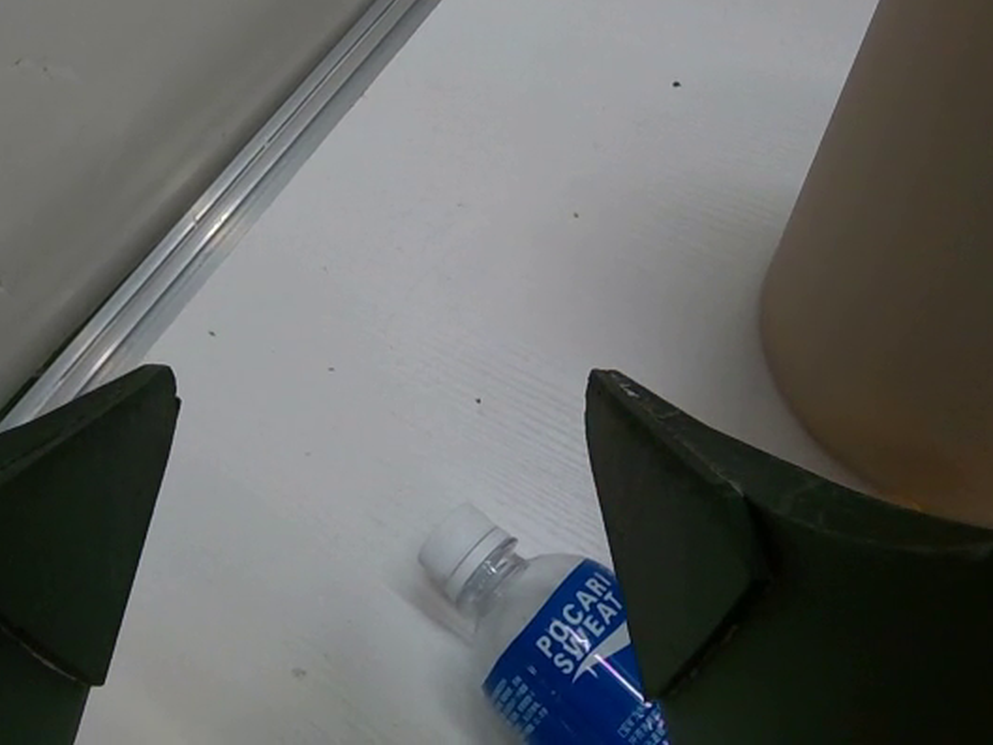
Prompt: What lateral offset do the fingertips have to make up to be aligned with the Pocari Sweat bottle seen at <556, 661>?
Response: That's 2.1 in right.

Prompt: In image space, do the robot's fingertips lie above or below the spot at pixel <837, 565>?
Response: The robot's fingertips appear above the spot at pixel <837, 565> in the camera image.

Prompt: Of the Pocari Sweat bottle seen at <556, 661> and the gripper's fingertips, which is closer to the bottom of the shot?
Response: The Pocari Sweat bottle seen at <556, 661> is nearer the bottom of the shot than the gripper's fingertips.

